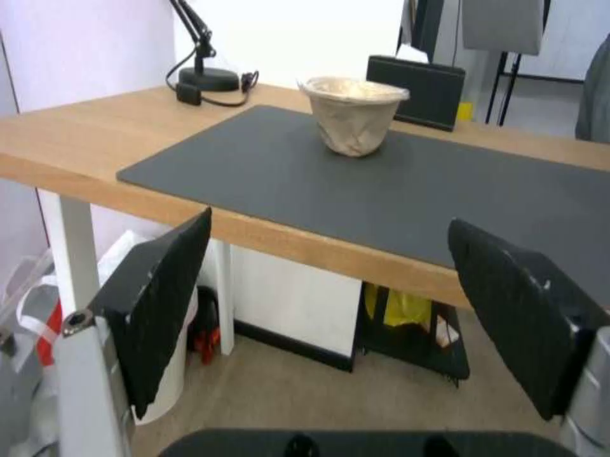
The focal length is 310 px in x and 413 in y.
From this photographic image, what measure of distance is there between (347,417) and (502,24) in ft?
5.50

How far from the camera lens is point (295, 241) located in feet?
0.92

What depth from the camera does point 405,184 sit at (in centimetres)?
38.5

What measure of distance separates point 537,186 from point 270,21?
72.3cm

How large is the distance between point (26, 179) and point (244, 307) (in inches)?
36.43

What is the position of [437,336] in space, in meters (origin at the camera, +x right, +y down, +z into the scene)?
(0.513, 0.309, 1.184)

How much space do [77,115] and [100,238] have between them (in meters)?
0.60

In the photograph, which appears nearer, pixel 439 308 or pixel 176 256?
pixel 176 256

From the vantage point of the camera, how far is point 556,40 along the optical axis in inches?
86.33

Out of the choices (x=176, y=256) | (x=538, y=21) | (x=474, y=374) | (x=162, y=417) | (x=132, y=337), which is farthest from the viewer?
(x=538, y=21)

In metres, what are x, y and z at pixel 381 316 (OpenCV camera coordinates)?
(0.310, 0.263, 1.240)

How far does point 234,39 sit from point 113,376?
959mm

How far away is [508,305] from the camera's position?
0.312 ft

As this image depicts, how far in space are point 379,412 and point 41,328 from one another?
1.01m

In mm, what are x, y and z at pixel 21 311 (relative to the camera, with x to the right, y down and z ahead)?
(-727, 159, 784)

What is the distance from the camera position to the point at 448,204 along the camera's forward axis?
0.35m

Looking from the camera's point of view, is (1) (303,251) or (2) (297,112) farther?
(2) (297,112)

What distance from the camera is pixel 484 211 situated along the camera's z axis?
0.35 metres

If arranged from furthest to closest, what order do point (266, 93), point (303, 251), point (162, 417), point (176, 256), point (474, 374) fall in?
point (474, 374) > point (162, 417) > point (266, 93) > point (303, 251) > point (176, 256)

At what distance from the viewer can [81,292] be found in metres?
0.47

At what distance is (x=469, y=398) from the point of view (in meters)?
1.13

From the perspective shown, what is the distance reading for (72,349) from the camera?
0.231 feet

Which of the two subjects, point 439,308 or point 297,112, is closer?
point 297,112
